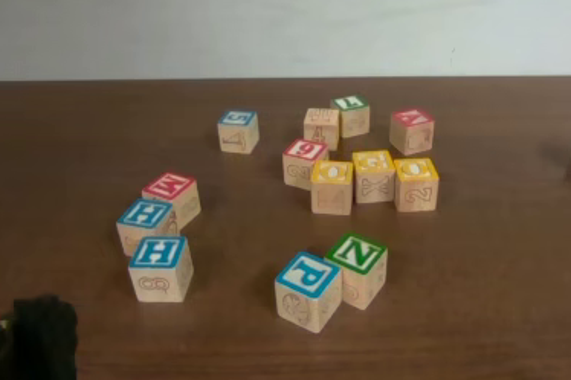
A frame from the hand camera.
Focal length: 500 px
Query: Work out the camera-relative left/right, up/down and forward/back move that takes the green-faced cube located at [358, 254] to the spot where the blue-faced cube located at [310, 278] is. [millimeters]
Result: left: 29; down: 11; back: 17
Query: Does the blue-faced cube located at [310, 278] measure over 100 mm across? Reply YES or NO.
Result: NO
